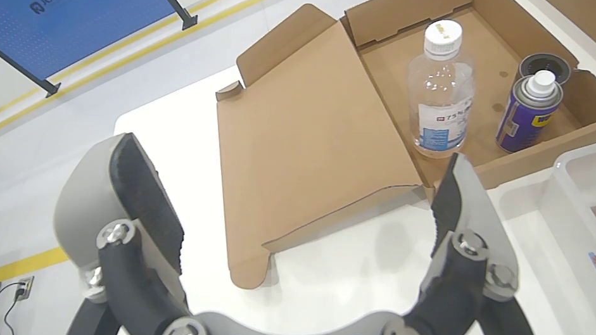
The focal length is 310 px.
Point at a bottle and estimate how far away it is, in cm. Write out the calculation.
Pixel: (441, 75)
Opposite edges: (408, 91), (475, 86)
Size in pixels = √((475 − 408)² + (91 − 86)²) = 67 px
Real size ≈ 6.2 cm
Depth = focal length × real size ÷ size in pixels = 310 × 6.2 ÷ 67 = 28.7 cm
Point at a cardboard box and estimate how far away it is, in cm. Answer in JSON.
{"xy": [317, 144], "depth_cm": 41.0}
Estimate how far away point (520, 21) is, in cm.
39.5
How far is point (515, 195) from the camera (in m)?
0.34
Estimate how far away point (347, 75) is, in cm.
43.0
